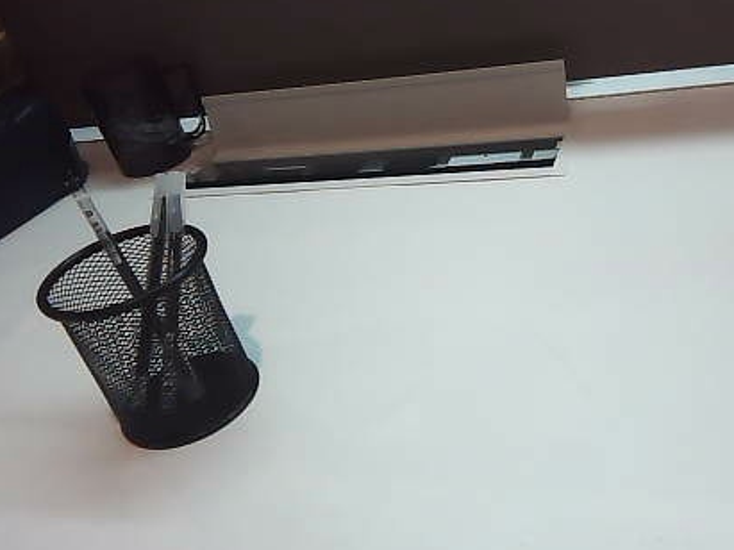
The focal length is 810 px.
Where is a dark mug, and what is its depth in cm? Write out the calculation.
Location: (136, 99)
Opposite edges: (100, 130), (198, 96)
Span in pixels = sqrt((198 - 100)^2 + (130 - 96)^2) = 104 px
True span: about 10.1 cm
Distance = focal length * true span / span in pixels = 810 * 10.1 / 104 = 78.7 cm
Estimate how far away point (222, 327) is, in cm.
46.8
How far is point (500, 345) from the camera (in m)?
0.478
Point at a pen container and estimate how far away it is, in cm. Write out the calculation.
Location: (156, 340)
Opposite edges: (122, 273), (192, 442)
Span in pixels = sqrt((192 - 122)^2 + (442 - 273)^2) = 183 px
True span: about 10.5 cm
Distance = focal length * true span / span in pixels = 810 * 10.5 / 183 = 46.5 cm
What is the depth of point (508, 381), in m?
0.451
